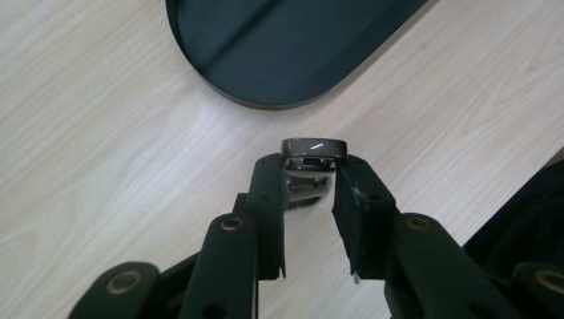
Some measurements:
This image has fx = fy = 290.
3D dist the spot at column 378, row 92 to the tray at column 266, row 40	0.102m
the tray at column 266, row 40 depth value	0.234m
Distance (the spot at column 318, row 233, the spot at column 498, row 176)	0.167m
the spot at column 366, row 17 camera depth	0.240m
the spot at column 378, row 92 depth	0.243m
depth reading for the spot at column 488, row 106	0.251m
sensor-to-spot at column 351, row 100 distance	0.241m
lens-to-spot at column 498, row 176 distance	0.252m
